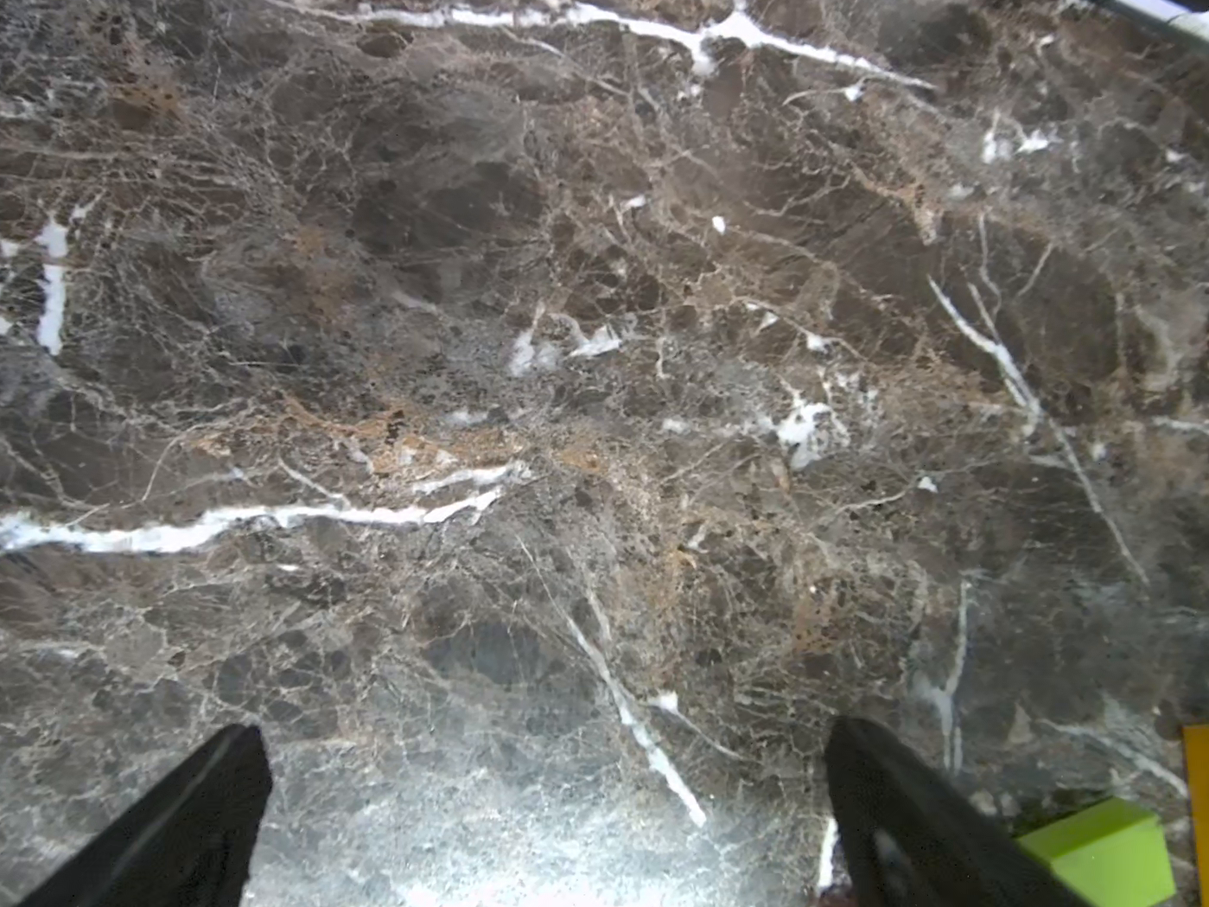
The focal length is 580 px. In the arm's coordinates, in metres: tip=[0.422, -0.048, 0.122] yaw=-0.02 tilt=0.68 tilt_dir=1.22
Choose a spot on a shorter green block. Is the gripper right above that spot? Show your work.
Shorter green block: pixel (1102, 851)
Where the gripper would land: (461, 630)
Error right in the image ~ 0.250 m
Error up in the image ~ -0.087 m
Image right, in the arm's axes = (cos(yaw), sin(yaw)) = (cos(-0.02), sin(-0.02)) = (1.000, -0.020)
Image up, in the arm's axes = (-sin(yaw), cos(yaw)) = (0.020, 1.000)
Move = error right * image right + error up * image up = 0.250 * (1.000, -0.020) + (-0.087) * (0.020, 1.000) = (0.248, -0.092) m
Target = tip + move = (0.422, -0.048) + (0.248, -0.092) = (0.670, -0.140) m
Length of the move = sqrt(0.248**2 + (-0.092)**2) = 0.265 m
Lined up (within 0.02 m)? 0.265 >= 0.02, so no
